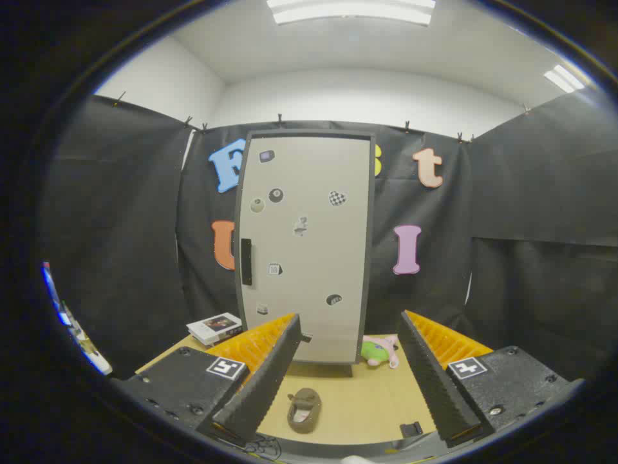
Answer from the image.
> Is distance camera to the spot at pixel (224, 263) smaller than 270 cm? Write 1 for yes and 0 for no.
1
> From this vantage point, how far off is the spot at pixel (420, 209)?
106.8 cm
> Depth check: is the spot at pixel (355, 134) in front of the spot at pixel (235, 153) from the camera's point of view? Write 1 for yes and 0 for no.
1
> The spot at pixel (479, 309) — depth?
86.1 cm
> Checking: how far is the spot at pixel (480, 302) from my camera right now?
87.0 cm
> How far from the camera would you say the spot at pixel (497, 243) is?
79.7 cm
